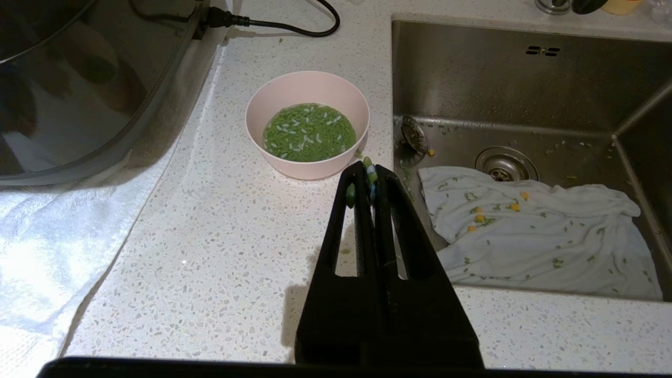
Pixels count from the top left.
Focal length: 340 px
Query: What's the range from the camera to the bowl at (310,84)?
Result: ~37 centimeters
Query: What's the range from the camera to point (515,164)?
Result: ~63 centimeters
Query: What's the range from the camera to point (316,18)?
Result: ~49 centimeters
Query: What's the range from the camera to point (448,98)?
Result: ~62 centimeters
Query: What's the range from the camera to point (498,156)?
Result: ~63 centimeters
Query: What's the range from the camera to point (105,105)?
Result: ~25 centimeters
